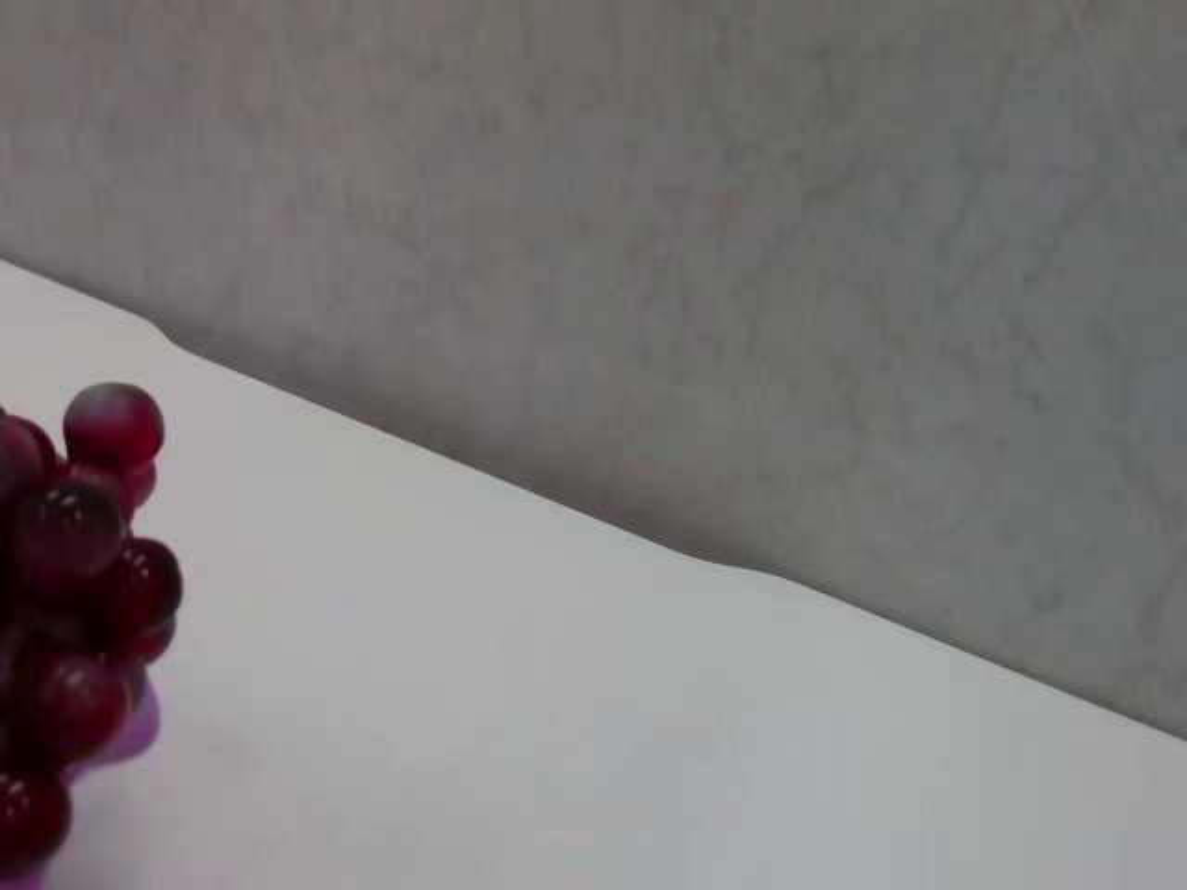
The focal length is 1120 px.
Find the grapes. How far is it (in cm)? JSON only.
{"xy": [75, 559], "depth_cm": 20.5}
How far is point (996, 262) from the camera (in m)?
0.508
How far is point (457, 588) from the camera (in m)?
0.461
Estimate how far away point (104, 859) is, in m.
0.278
